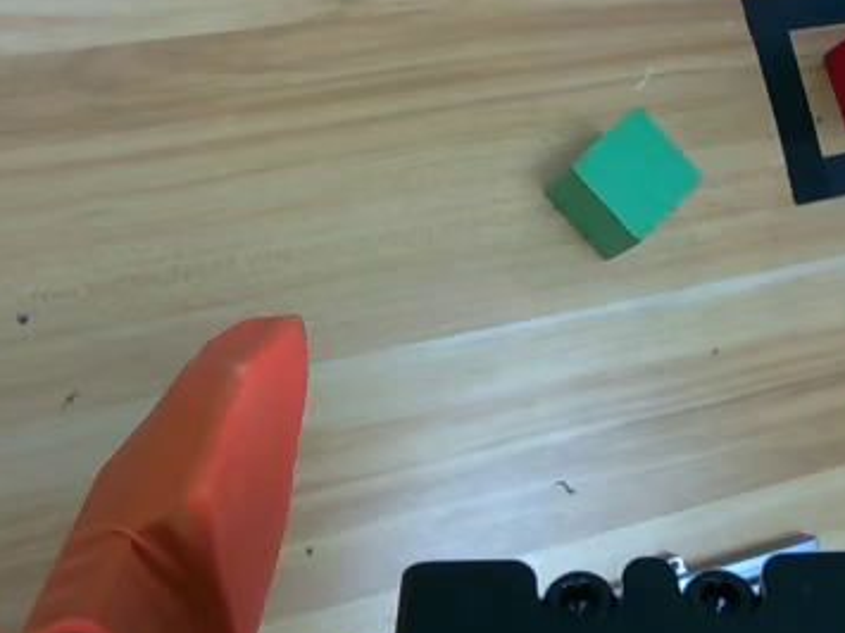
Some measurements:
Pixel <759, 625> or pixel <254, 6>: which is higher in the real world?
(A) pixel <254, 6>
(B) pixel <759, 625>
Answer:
(B)
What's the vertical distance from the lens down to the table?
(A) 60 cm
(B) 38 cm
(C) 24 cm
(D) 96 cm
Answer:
(B)
